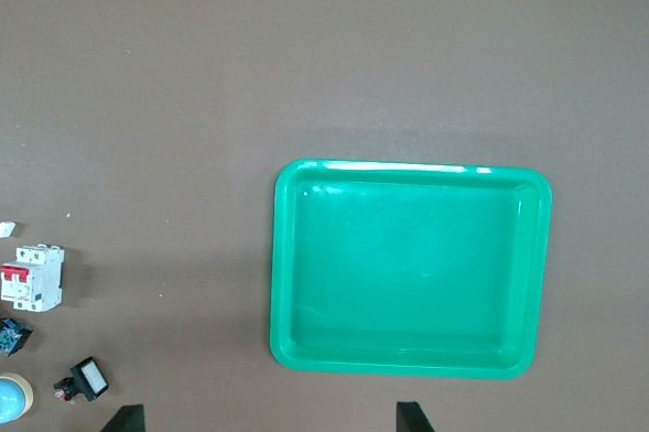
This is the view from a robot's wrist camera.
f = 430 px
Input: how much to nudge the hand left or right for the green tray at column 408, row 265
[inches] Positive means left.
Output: -6.1
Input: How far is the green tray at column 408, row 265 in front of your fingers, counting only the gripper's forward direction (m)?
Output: 0.383
